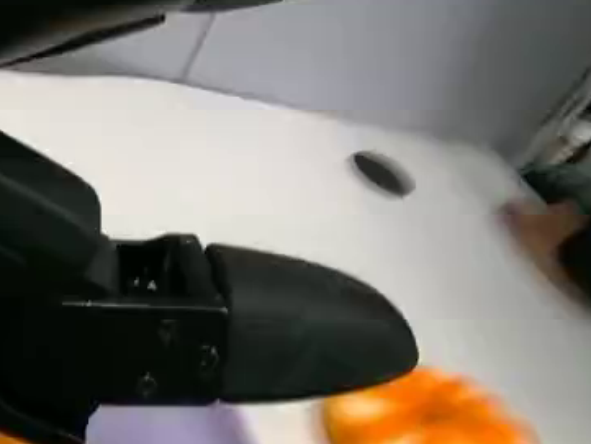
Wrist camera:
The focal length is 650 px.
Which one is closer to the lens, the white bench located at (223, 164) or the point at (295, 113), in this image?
white bench located at (223, 164)
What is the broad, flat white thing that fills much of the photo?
A tabletop
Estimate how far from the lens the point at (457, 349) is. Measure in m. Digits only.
0.385
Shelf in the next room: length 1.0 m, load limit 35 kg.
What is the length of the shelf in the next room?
The shelf in the next room is 1.0 m long.
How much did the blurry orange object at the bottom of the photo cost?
I can't tell its price from the photo.
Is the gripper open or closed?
It looks open
